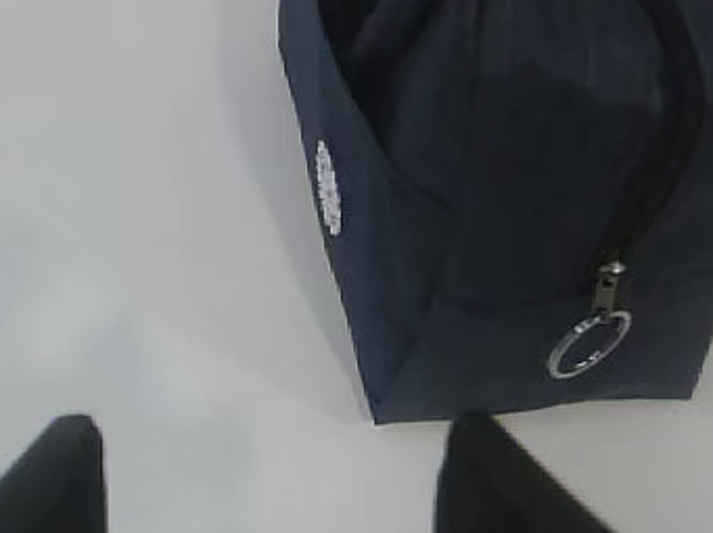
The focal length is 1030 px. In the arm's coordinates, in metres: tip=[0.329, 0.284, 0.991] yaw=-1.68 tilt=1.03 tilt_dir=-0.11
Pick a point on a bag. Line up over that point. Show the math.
Bag: at (544, 61)
Where the gripper would land: below the image
Offset right in the image: about 0.067 m
Offset up in the image: about 0.132 m
Image right, in the arm's axes = (cos(yaw), sin(yaw)) = (cos(-1.68), sin(-1.68)) = (-0.109, -0.994)
Image up, in the arm's axes = (-sin(yaw), cos(yaw)) = (0.994, -0.109)
Move = offset right * image right + offset up * image up = 0.067 * (-0.109, -0.994) + 0.132 * (0.994, -0.109) = (0.124, -0.081) m
Target = tip + move = (0.329, 0.284) + (0.124, -0.081) = (0.453, 0.203) m
Distance to move = sqrt(0.124^2 + (-0.081)^2) = 0.148 m
Already lined up (within 0.02 m)? 0.148 >= 0.02, so no
